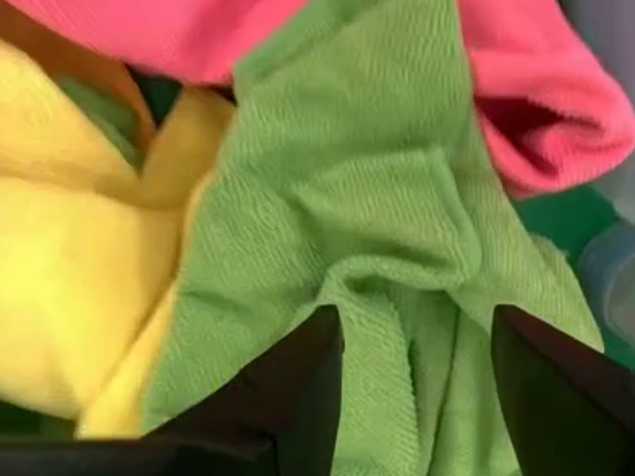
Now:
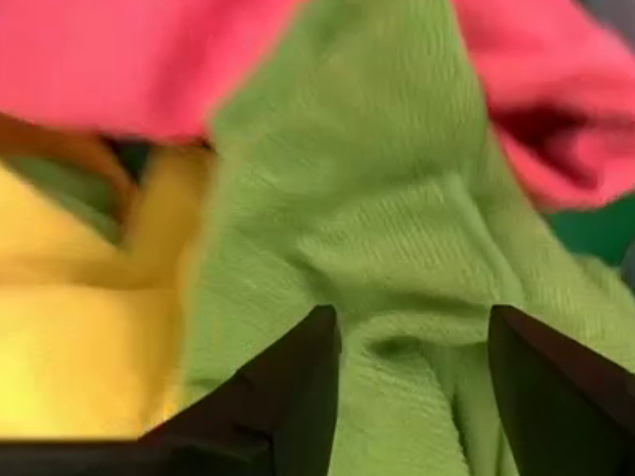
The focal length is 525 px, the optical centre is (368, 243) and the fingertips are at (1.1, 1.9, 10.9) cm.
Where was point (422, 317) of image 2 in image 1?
[394, 262]
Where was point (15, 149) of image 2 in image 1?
[60, 75]
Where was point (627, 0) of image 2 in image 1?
[609, 22]
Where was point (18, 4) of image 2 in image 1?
out of view
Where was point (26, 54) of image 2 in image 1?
out of view
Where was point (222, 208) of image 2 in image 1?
[234, 145]
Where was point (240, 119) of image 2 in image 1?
[261, 71]
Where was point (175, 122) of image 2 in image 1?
[209, 70]
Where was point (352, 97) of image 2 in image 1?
[360, 68]
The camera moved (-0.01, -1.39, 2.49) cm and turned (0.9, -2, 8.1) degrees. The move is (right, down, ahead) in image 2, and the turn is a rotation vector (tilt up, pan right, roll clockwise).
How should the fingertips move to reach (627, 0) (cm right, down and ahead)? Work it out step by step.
Match in image 1: (609, 22)
Lens distortion: small
With the camera's turn undone = (609, 22) rotated by (-0.9, 2, -8.1) degrees = (596, -5)
Shift in x = 596 − 627 = -31 px
Pixels from centre = 596 − 368 = 228 px
Depth = (focal length × move right − pixels from centre × move ahead) / shift = (525 × (-0.01) − 228 × 2.49) / (-31) = (-5.25 − 567.72) / (-31) = -572.97 / (-31) = 18.5 cm
Right of the camera ≈ 9.2 cm
Down from the camera ≈ -8.7 cm
Offset = (right, down, depth) − fingertips = (9.2, -8.7, 18.5) − (1.1, 1.9, 10.9) = (8.1, -10.6, 7.6) cm
Would the fingertips close on that exact spot? no
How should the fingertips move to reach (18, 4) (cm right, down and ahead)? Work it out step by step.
Match in image 1: out of view, so can't triangulate
Depth ≈ 12.2 cm
Right of the camera = (x − centre x) × depth / focal length = (18 − 368) × 12.2 / 525 = -8.1 cm
Down from the camera = (y − centre y) × depth / focal length = (4 − 243) × 12.2 / 525 = -5.6 cm
Offset = (right, down, depth) − fingertips = (-8.1, -5.6, 12.2) − (1.1, 1.9, 10.9) = (-9.2, -7.5, 1.3) cm
Would the fingertips close on that exact spot? no
